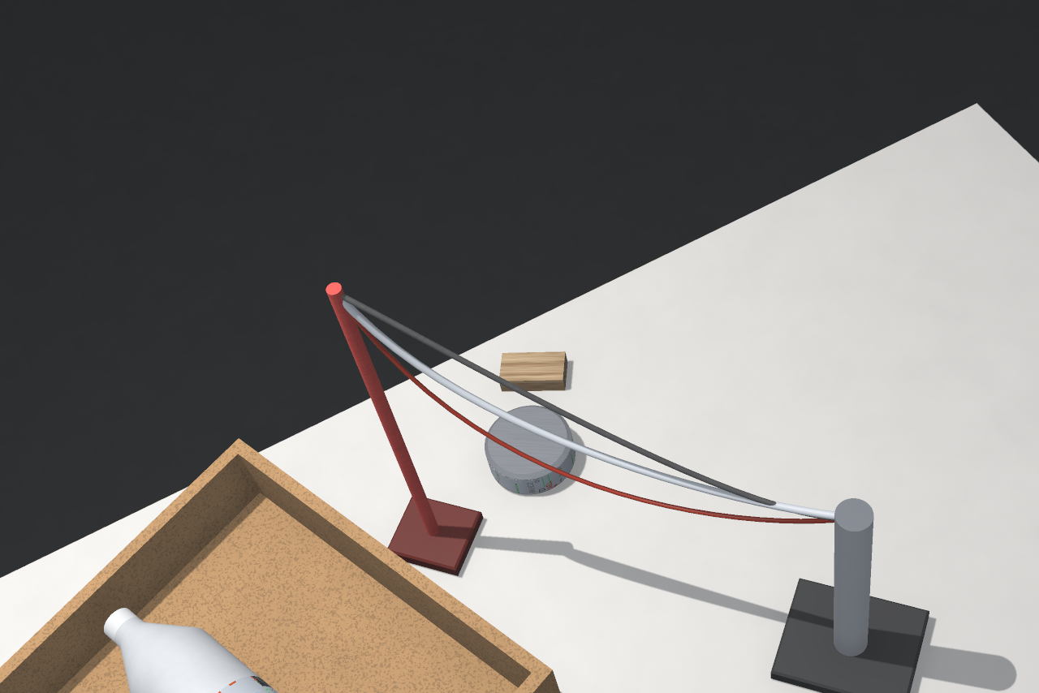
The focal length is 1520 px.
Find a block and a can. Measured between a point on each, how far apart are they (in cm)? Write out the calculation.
Block: at (535, 370), depth ~ 152.3 cm
Can: at (521, 469), depth ~ 143.5 cm
Offset in the image plane ~ 9.3 cm
Depth offset = 152.3 - 143.5 = 8.8 cm
Straight-line distance = sqrt(offset in the image plane**2 + depth offset**2) = sqrt(9.3**2 + 8.8**2) = 12.8 cm
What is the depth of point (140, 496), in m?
2.62
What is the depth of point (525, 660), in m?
1.27
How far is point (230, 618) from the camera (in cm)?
142.6
